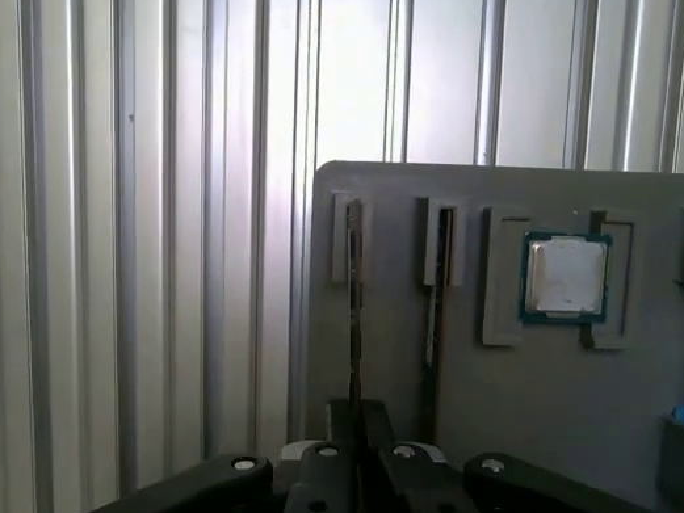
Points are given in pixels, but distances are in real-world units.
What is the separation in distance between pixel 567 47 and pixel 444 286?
115 millimetres

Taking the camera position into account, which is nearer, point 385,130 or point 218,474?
point 218,474

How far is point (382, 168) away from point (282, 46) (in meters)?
0.067

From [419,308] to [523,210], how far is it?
0.191 feet

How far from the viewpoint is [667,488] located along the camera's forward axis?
225mm

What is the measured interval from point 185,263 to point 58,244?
5.7 centimetres

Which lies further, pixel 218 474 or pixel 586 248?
pixel 586 248

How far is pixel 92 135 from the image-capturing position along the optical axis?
22.2 cm

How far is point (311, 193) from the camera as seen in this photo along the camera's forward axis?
0.225 meters

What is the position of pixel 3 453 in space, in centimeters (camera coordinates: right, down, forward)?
(-15.8, 9.2, 22.8)

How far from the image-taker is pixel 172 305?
0.228 meters

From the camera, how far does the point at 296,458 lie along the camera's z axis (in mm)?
117

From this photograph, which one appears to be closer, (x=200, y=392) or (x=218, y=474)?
(x=218, y=474)

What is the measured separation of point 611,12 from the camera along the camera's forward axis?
0.750ft

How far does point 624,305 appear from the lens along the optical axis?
0.719 ft

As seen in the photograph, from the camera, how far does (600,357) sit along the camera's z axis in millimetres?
228

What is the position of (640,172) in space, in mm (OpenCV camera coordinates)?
(125, -35, 225)

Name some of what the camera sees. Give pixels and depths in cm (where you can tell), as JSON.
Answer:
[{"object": "grey holder plate", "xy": [552, 396], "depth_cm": 22.8}, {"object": "square silver CPU", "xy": [566, 278], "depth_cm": 21.4}, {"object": "ram", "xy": [353, 291]}]
